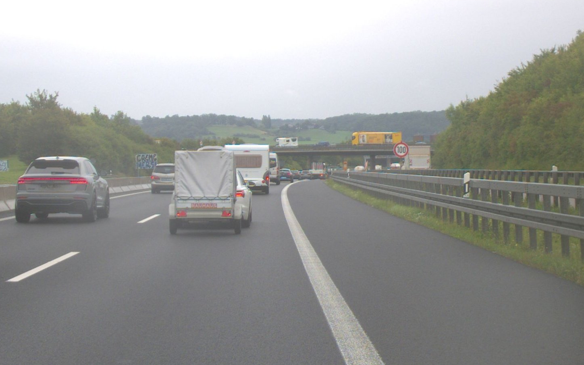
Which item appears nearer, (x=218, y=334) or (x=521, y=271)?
(x=218, y=334)

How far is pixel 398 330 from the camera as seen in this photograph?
12.7 meters

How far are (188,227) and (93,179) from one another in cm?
594

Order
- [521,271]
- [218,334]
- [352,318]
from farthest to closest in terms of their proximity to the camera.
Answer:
[521,271] → [352,318] → [218,334]

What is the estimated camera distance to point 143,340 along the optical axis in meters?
11.8

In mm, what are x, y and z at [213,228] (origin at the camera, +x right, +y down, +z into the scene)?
(-1621, 959, 28622)

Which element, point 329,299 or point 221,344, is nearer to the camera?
point 221,344

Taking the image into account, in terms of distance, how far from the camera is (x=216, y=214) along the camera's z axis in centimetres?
2864

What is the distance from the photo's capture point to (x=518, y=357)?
35.8 ft

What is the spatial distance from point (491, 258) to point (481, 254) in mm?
1108

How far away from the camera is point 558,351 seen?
11.3 m

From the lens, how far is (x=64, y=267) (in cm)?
1988

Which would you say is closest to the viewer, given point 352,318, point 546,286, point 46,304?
point 352,318

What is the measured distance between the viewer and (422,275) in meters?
18.7

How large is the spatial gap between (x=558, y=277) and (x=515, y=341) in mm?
6354

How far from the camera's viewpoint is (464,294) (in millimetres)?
16310

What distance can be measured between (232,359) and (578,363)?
264 centimetres

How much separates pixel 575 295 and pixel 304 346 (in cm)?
546

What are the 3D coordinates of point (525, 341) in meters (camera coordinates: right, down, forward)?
(2.01, 1.36, 11.92)

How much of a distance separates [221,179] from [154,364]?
719 inches

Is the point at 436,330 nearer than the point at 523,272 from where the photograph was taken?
Yes

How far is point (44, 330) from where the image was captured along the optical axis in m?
12.4

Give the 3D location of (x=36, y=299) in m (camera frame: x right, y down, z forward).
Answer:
(-2.86, 1.31, 15.41)
